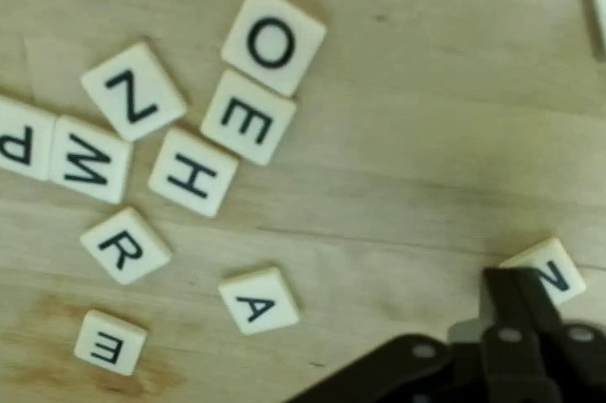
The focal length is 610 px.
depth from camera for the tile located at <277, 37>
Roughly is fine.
Approximately 14 centimeters.
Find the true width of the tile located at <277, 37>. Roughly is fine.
2 centimeters or so.
